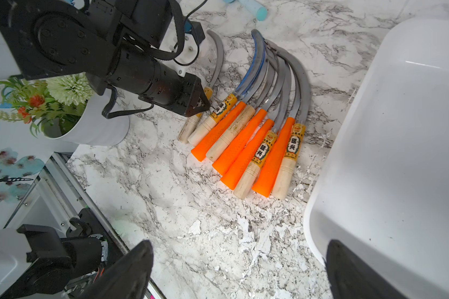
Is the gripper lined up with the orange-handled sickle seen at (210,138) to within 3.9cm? No
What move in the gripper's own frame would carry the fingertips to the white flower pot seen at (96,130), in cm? Left by 28.5cm, down by 4.6cm, forward by 28.1cm
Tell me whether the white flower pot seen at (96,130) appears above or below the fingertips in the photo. Above
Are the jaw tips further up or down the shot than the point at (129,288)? Up
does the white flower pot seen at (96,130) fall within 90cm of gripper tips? Yes
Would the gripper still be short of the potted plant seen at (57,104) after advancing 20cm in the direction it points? Yes
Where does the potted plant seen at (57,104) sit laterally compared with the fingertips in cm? Left by 31.7cm
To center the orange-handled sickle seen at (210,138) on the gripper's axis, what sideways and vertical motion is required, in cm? Left by 4.9cm, down by 5.5cm
